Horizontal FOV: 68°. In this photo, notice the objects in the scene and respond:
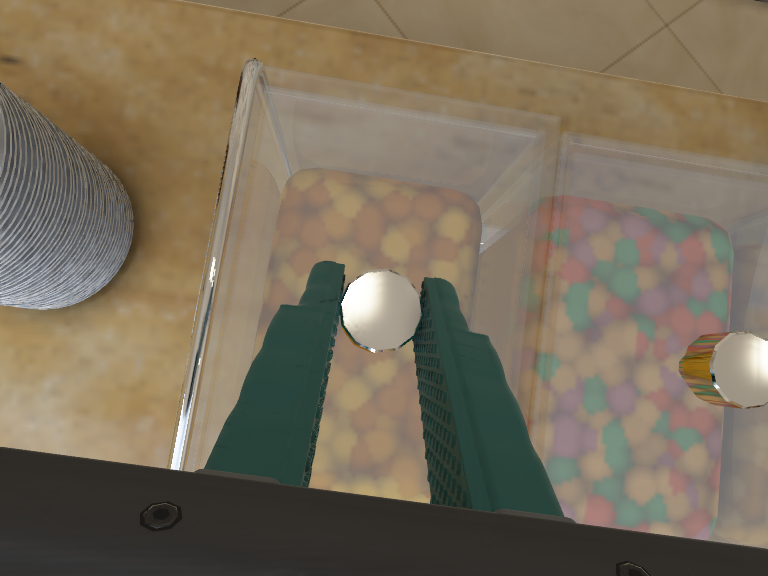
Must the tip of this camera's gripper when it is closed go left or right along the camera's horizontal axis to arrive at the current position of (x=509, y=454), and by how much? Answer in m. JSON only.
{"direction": "right", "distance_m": 0.026}

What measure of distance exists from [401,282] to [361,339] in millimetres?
23

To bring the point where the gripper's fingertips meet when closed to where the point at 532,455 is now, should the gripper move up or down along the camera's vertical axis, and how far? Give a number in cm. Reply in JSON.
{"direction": "down", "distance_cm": 2.8}

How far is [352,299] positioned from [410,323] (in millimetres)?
20

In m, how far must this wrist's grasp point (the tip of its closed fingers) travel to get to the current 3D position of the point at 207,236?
0.59

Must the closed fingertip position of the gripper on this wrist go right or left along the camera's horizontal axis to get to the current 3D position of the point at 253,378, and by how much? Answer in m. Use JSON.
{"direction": "left", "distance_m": 0.026}

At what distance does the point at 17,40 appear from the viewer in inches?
30.07

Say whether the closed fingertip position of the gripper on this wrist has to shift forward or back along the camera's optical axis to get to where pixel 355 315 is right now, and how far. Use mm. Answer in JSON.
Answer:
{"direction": "back", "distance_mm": 23}

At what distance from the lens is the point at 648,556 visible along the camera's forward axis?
0.246 ft

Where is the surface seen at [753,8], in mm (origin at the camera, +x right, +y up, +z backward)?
(1176, 890, -1818)

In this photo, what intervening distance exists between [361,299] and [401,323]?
0.01 metres

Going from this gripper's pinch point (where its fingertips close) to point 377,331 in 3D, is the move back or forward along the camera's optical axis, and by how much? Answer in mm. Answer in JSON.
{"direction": "back", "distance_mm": 23}

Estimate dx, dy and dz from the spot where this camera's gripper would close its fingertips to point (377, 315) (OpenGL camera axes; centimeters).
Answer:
(-0.1, -0.4, 2.2)

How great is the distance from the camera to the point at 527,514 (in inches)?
3.64

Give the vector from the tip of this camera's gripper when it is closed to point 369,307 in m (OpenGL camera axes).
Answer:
(-0.003, -0.002, 0.022)

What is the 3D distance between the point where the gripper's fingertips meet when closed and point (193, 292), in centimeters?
58.5

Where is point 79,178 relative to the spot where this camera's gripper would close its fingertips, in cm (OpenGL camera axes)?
(-31.1, 11.7, -37.8)

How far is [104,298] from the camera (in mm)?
730

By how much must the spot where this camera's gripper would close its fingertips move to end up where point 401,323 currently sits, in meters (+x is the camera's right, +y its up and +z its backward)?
(0.007, -0.007, 0.022)

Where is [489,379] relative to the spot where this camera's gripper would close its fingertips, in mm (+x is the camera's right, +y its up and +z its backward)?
(27, -18, 70)
